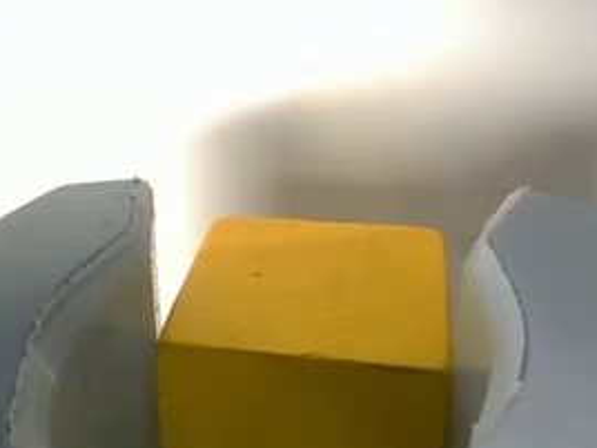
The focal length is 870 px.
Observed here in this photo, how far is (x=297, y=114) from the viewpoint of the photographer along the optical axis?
0.18m

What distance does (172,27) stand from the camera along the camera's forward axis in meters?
0.18

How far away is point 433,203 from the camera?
0.619 ft

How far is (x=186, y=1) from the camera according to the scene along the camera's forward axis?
175mm

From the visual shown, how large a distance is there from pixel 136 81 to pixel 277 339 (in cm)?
8.4

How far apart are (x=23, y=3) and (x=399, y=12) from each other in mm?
77

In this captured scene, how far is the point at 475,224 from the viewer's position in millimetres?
189

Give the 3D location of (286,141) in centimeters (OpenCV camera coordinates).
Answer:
(-0.3, -1.7, 18.7)

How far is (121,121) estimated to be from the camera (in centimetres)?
19.0

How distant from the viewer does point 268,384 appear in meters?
0.12

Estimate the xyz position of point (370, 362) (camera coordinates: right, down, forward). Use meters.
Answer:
(0.009, 0.019, 0.119)

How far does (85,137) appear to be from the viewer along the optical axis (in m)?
0.19

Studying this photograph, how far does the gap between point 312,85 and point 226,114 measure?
0.064 ft

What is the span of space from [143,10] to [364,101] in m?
0.05

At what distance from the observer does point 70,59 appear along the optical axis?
184mm

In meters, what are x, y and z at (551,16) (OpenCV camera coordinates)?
(0.045, -0.037, 0.169)
